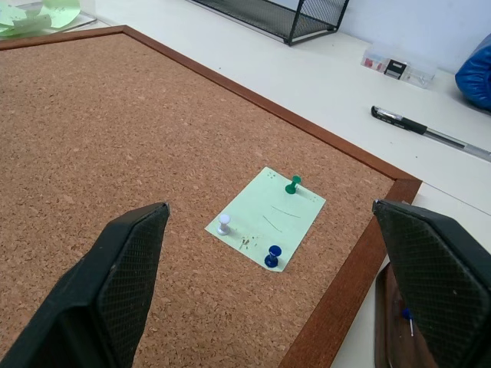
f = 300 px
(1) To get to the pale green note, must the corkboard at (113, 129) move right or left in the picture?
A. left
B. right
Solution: B. right
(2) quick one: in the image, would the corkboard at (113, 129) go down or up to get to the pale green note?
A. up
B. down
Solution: B. down
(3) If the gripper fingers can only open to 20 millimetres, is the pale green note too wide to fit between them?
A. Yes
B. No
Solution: A. Yes
